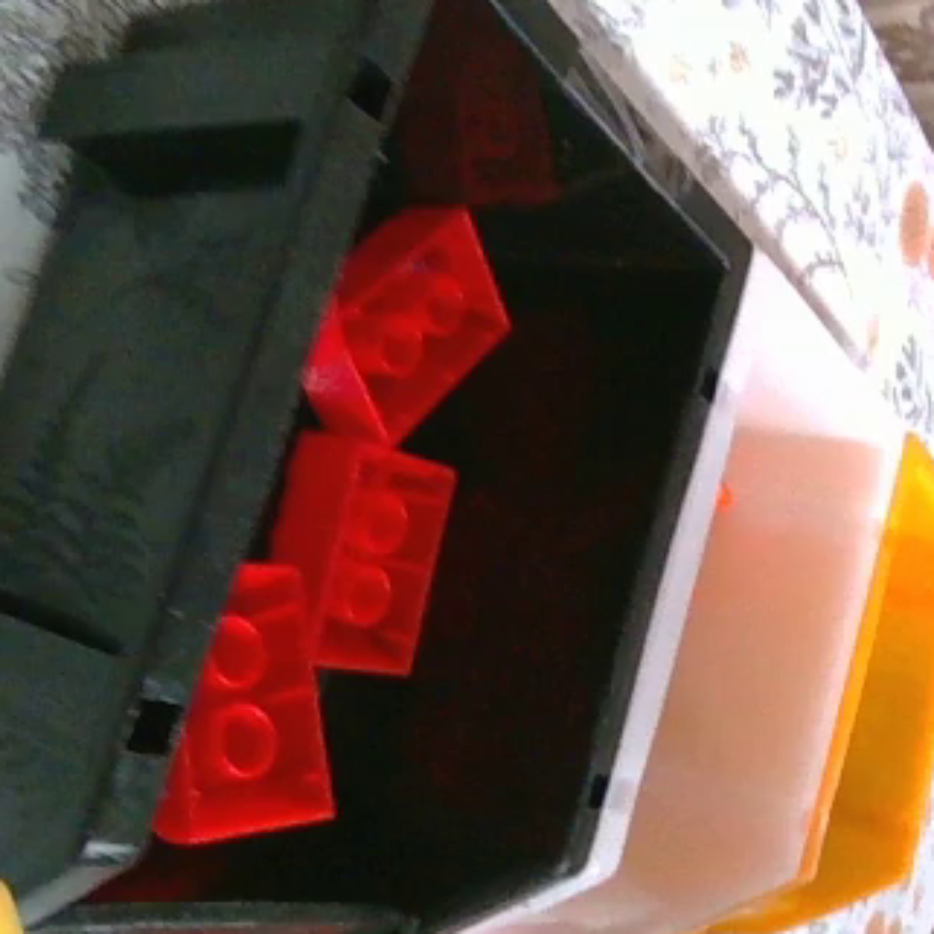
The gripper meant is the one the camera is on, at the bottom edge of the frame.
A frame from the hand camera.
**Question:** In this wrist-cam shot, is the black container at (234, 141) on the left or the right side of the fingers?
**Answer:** Left, judging by the image.

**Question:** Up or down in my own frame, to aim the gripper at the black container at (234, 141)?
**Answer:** The gripper should go up.

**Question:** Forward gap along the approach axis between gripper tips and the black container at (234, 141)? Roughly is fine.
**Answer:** Estimated 4in.

